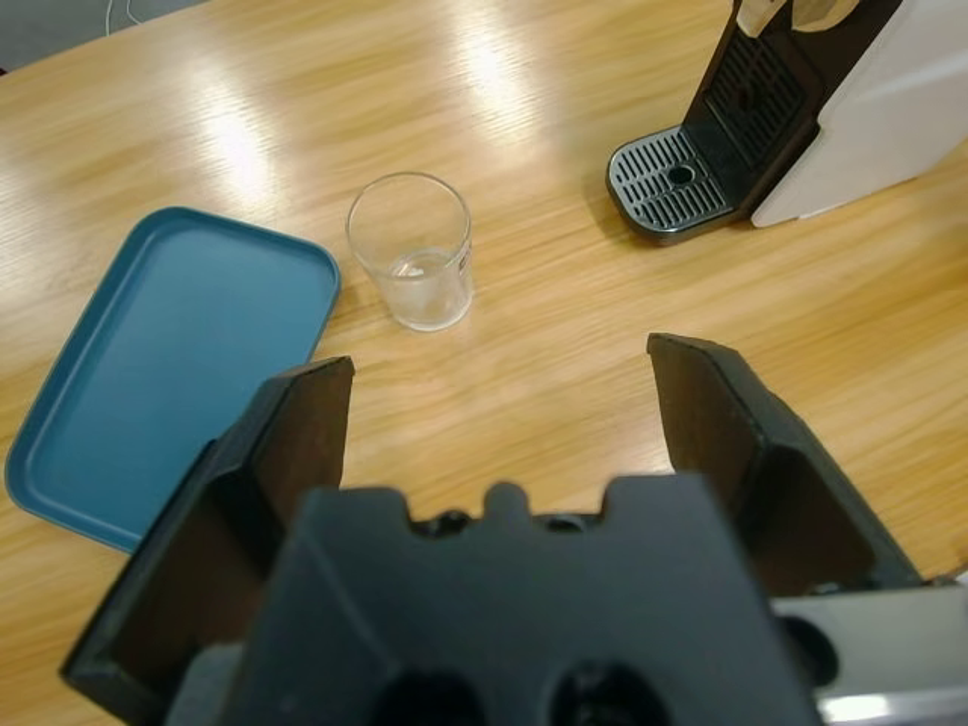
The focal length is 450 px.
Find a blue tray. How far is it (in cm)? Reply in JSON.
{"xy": [209, 303], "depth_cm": 33.6}
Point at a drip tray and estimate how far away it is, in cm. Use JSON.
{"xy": [663, 188], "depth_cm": 33.4}
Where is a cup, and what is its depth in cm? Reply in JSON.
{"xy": [409, 223], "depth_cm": 32.7}
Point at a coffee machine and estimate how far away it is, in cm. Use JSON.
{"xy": [828, 102], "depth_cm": 23.4}
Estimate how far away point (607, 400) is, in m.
0.318
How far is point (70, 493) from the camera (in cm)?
30.0
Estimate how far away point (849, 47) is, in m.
0.210
